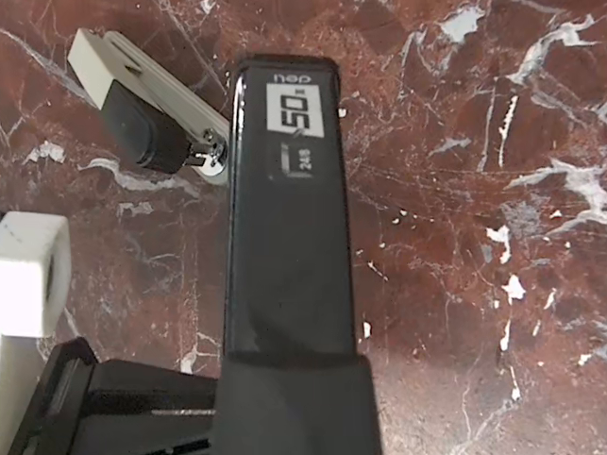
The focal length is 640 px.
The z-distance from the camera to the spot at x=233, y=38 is 39.8 cm.
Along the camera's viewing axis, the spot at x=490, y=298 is 31.6 cm out.
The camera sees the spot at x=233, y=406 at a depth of 9.1 cm.
